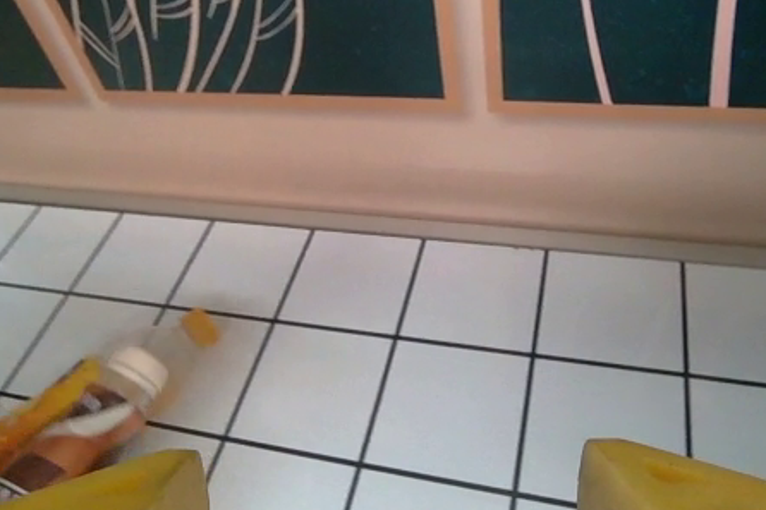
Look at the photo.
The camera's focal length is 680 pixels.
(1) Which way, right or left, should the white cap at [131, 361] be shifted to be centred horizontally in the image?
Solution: right
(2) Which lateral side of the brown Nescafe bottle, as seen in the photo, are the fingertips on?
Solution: right
